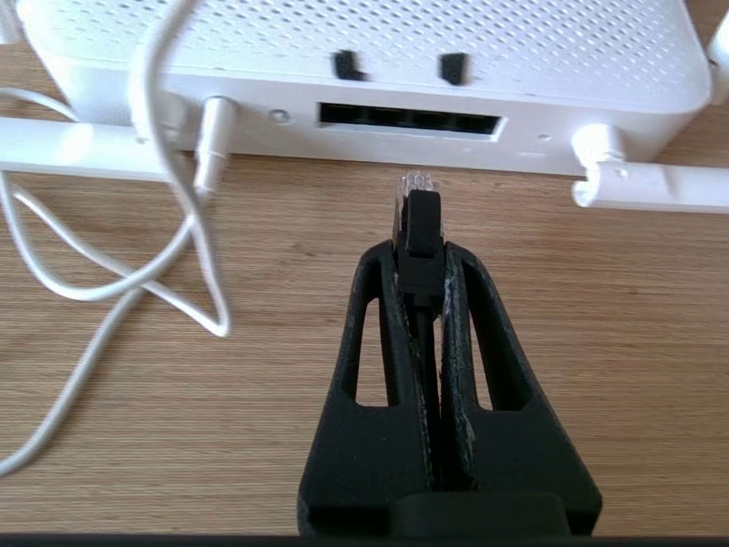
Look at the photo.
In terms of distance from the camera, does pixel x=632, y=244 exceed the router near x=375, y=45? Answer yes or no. Yes
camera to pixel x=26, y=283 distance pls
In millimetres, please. Roughly 148 mm
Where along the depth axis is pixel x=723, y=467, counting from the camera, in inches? Roughly 5.6 in
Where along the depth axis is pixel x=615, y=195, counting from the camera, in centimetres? Roughly 15.0 cm
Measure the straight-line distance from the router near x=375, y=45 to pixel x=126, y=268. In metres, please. Roughly 0.100 m
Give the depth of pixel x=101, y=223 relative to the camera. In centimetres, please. Roughly 15.9 cm
